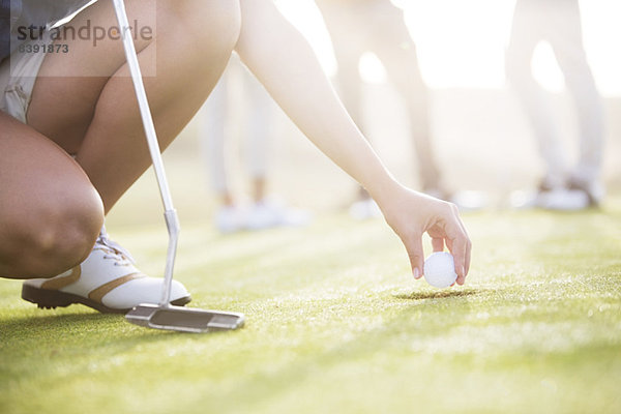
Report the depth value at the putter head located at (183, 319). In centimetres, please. 99.6 centimetres.
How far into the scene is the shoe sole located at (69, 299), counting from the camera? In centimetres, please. Roughly 123.2 centimetres from the viewpoint.
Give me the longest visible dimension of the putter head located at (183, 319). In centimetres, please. It's about 12.2 centimetres long.
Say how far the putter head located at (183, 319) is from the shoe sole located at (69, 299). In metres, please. Around 0.295 metres, point to point.
